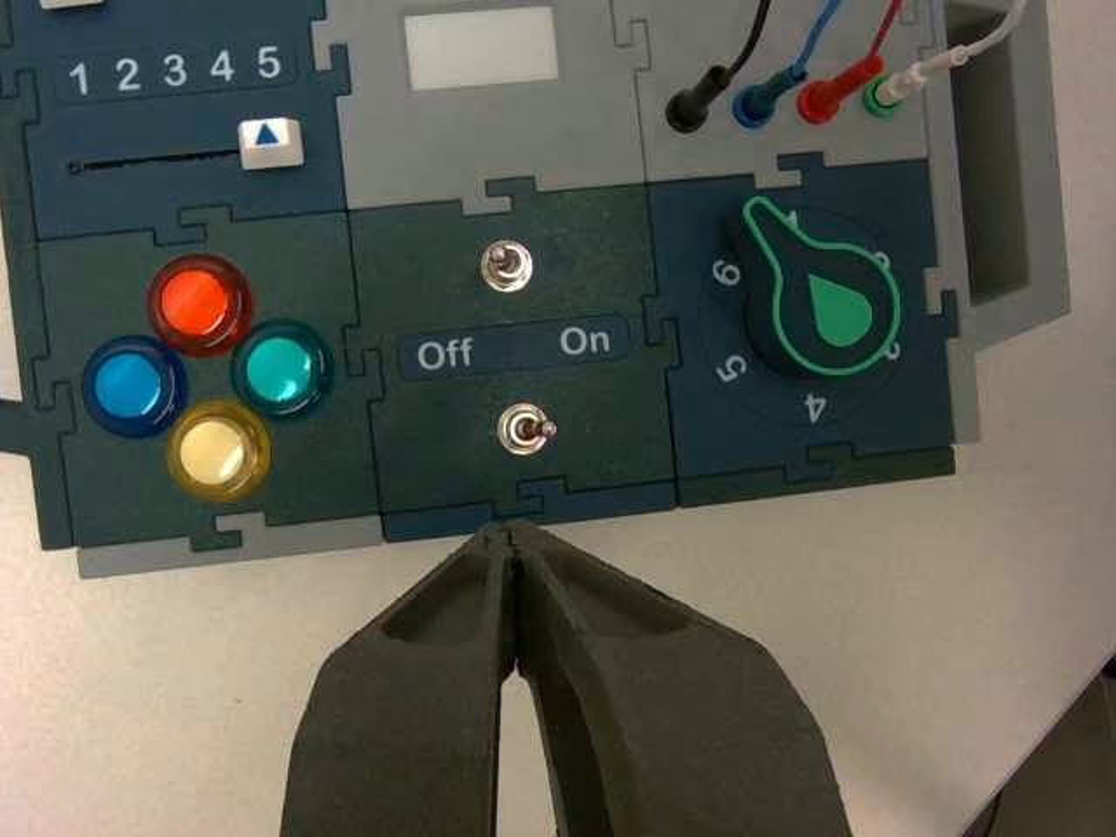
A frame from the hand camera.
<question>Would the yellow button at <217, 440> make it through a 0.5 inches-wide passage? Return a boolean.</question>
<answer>false</answer>
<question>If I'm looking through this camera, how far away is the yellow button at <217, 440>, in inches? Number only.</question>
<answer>9.4</answer>
